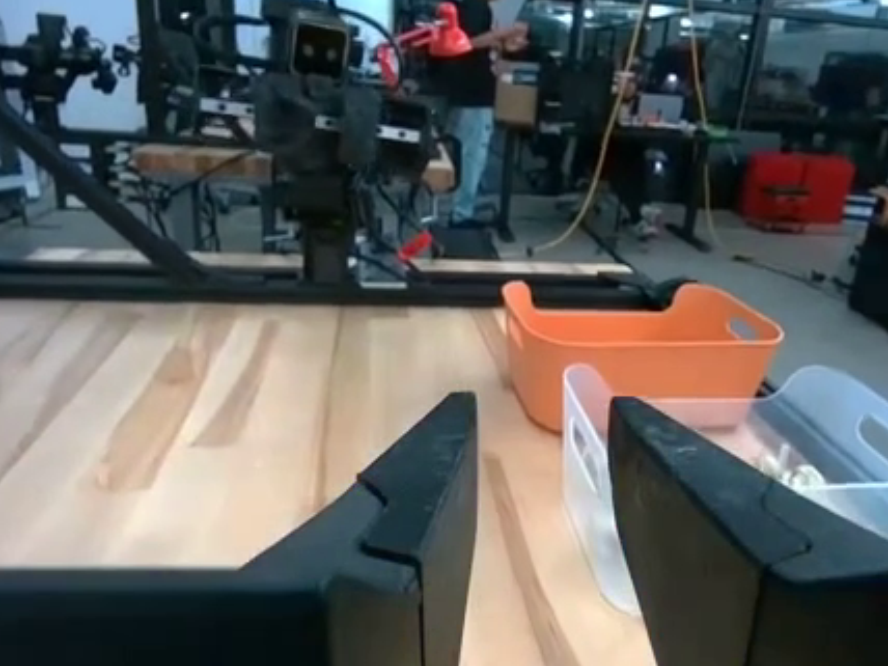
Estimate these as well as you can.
the orange bin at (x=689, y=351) less than 90 cm from the end effector fingertips
Answer in JSON.
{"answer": true}
